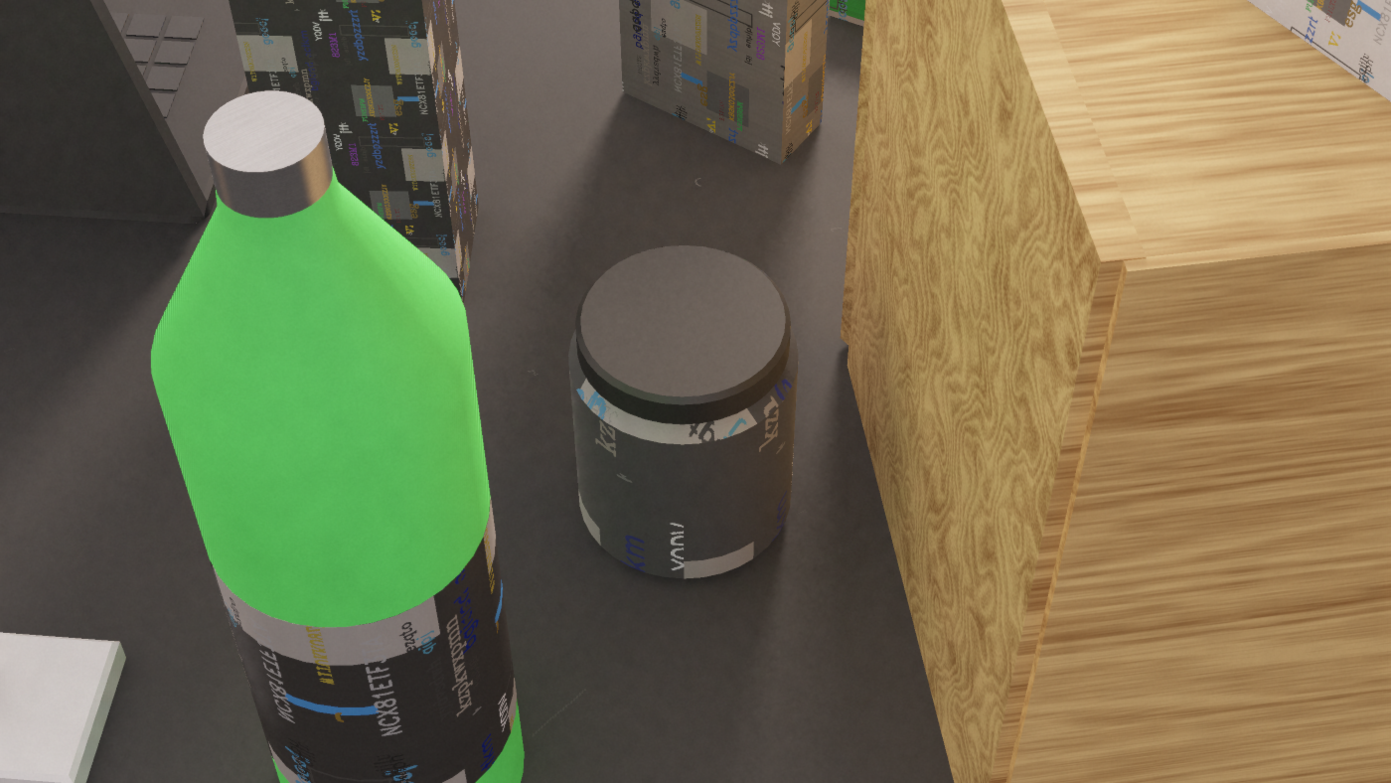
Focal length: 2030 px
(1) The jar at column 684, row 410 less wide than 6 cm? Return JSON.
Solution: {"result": false}
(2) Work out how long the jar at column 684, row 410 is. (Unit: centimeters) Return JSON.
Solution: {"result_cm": 12.9}
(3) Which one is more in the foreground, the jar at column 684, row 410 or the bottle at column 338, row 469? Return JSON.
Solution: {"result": "bottle"}
